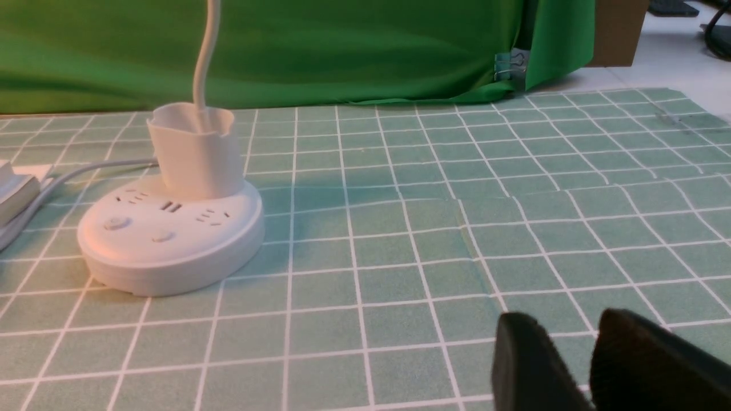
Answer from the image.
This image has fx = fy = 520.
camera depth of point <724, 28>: 31.8 inches.
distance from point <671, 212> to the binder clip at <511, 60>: 10.8 inches.
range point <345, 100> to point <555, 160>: 10.1 inches.
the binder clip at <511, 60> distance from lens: 24.7 inches.
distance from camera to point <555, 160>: 20.3 inches.
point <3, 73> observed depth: 23.4 inches.
